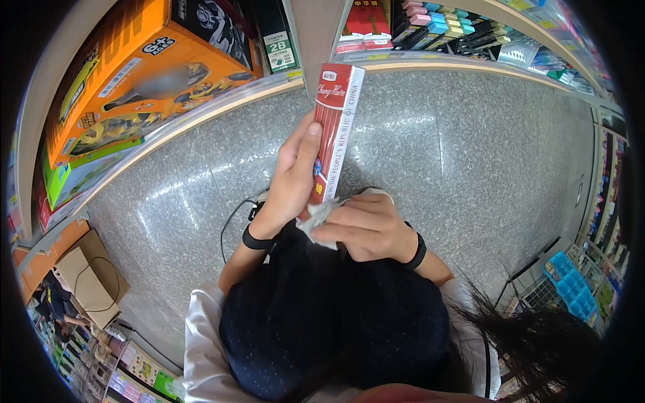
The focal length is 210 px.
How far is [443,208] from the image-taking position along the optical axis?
54.7cm

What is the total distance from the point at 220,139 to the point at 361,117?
0.348 m

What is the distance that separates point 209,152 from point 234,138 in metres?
0.081

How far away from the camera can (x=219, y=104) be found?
0.315 metres

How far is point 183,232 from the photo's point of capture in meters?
0.546

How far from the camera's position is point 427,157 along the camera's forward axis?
0.489 m

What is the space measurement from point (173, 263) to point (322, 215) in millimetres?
707

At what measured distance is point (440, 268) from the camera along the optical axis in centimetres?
27.3

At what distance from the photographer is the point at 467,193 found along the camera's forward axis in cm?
53.0

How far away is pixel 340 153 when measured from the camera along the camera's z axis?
0.181 metres

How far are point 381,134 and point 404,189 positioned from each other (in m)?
0.163

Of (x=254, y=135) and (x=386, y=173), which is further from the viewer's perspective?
(x=386, y=173)

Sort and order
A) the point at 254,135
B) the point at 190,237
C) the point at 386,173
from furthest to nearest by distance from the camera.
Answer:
the point at 190,237 → the point at 386,173 → the point at 254,135

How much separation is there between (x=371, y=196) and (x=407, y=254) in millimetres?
96

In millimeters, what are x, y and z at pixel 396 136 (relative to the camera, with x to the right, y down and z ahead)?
(187, -154, 468)

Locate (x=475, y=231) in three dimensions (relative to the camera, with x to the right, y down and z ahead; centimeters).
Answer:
(56.8, 12.1, 59.0)

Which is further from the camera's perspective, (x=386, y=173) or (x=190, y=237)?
(x=190, y=237)

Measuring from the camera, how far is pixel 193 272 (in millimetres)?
608

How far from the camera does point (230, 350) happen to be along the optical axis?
13.8cm

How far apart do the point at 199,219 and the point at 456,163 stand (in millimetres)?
772

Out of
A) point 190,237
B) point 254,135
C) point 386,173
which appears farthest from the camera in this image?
point 190,237

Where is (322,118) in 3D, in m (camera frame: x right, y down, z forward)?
(0.002, -0.076, 0.185)
